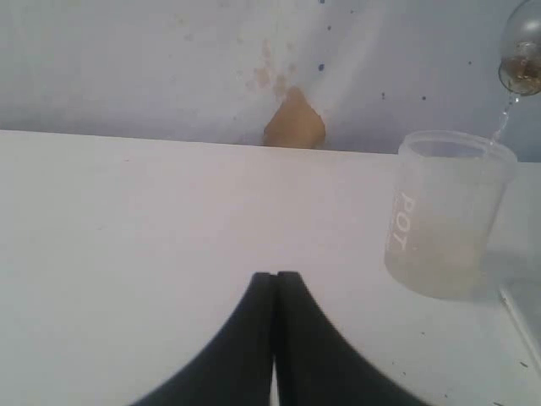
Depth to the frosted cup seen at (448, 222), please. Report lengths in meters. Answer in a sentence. The estimated depth of the frosted cup seen at (448, 222) from the camera is 0.357 m.
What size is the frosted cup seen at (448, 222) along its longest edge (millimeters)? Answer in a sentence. Tip to tip, the frosted cup seen at (448, 222) measures about 153 mm.
